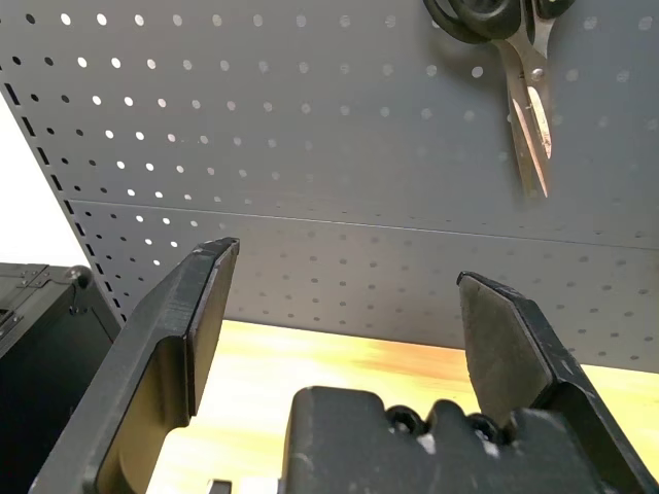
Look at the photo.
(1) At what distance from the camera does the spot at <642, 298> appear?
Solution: 29.2 cm
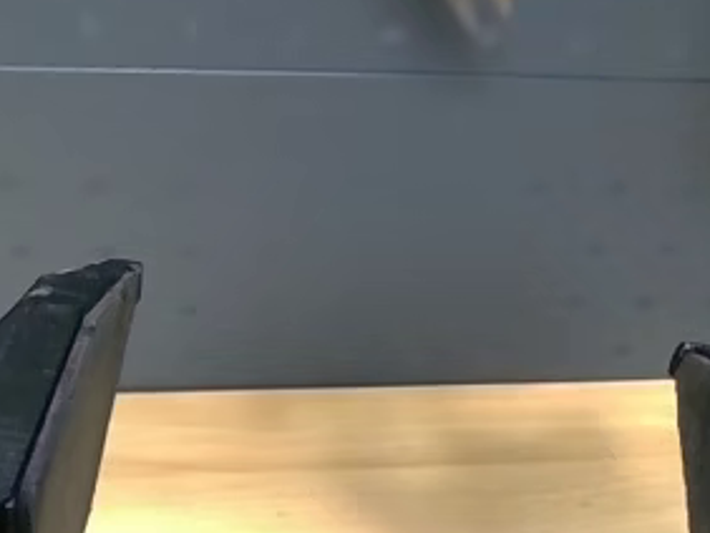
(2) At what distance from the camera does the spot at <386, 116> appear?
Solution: 26.5 cm
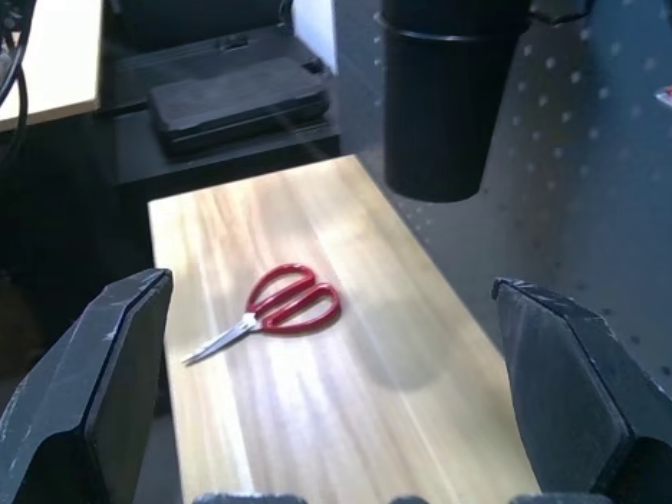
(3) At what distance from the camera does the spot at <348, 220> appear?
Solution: 69.0 cm
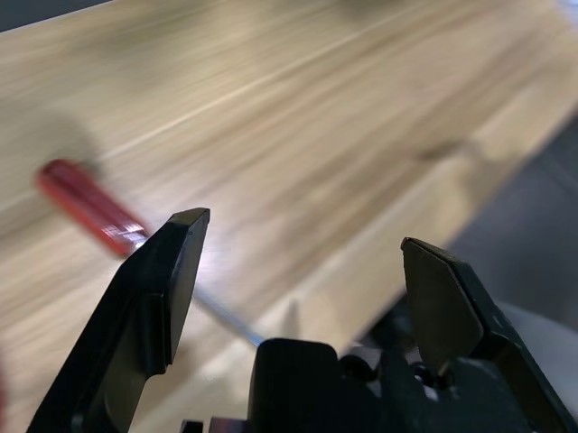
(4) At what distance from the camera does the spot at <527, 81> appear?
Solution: 38.2 cm
